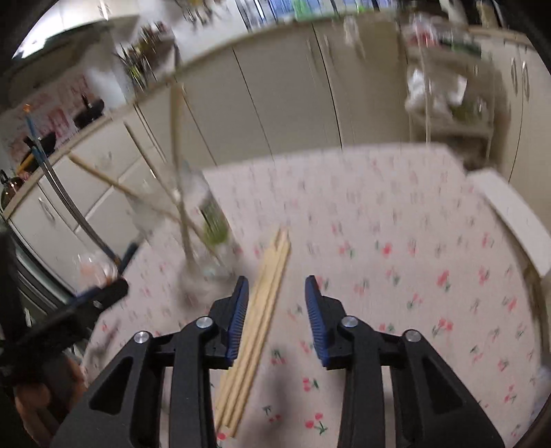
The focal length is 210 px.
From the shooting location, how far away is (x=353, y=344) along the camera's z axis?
64 mm

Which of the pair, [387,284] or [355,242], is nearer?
[387,284]

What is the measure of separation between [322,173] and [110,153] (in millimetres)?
1196

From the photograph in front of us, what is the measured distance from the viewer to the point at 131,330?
19.1 centimetres

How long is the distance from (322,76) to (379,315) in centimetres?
93.7

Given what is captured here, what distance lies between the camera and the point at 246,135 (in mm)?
1045

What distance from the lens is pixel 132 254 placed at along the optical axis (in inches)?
28.79

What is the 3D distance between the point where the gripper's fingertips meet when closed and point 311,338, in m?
0.057

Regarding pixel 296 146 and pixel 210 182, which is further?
pixel 296 146

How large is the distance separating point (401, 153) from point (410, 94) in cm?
54.0

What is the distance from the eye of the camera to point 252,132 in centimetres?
102.4

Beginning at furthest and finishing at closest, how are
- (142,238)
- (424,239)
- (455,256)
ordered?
(142,238)
(424,239)
(455,256)

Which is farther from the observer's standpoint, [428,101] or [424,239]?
[428,101]

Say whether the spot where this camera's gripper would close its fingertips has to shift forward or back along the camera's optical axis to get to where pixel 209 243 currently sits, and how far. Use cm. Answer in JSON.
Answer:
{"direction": "forward", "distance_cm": 6.2}

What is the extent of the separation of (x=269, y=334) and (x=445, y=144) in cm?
93.4

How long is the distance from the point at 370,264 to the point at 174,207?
17.7 centimetres

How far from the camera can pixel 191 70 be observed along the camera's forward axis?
782 mm

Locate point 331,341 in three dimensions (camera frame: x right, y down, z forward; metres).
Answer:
(0.020, 0.040, 0.068)

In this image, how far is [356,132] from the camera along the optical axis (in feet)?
2.892

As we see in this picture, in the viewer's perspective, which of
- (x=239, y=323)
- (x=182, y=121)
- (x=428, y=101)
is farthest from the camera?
(x=182, y=121)

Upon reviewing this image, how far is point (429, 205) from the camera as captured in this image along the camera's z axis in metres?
0.197

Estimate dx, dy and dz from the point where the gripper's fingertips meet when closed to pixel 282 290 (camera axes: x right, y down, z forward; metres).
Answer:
(0.004, 0.017, 0.059)

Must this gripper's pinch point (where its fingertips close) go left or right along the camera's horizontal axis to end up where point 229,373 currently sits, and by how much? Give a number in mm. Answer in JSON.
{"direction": "left", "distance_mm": 40}

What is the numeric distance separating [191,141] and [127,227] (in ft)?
2.093

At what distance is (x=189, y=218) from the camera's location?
0.171m

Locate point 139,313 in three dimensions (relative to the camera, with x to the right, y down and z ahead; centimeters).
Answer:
(-16.9, 10.2, 20.7)

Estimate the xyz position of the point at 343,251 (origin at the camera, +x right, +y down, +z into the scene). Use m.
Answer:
(0.064, 0.020, 0.198)
